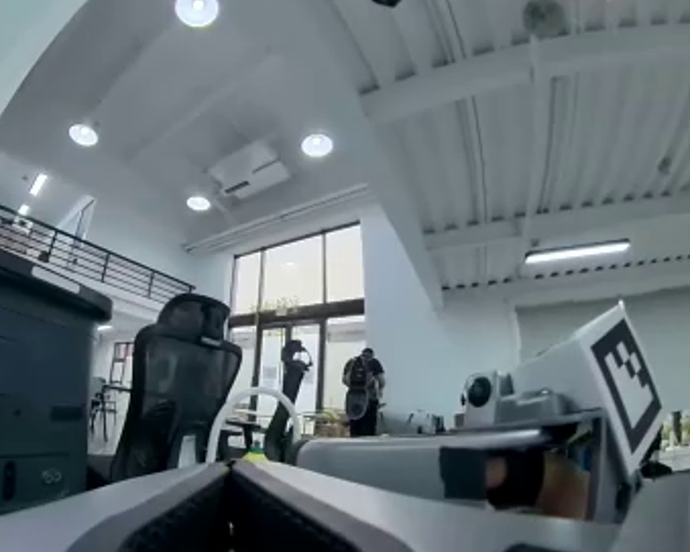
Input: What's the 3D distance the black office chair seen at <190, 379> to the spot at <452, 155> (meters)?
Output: 2.45 metres
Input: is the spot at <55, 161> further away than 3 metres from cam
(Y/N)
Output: Y
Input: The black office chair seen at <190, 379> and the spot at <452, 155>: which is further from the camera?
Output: The spot at <452, 155>
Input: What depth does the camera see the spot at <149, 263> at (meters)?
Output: 5.53 metres
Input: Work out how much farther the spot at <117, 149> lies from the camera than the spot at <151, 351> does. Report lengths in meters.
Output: 3.55 metres
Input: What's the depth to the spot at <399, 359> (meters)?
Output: 5.04 metres
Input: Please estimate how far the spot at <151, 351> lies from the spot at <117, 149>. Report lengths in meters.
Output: 5.50 metres
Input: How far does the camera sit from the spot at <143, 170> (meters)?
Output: 4.88 metres
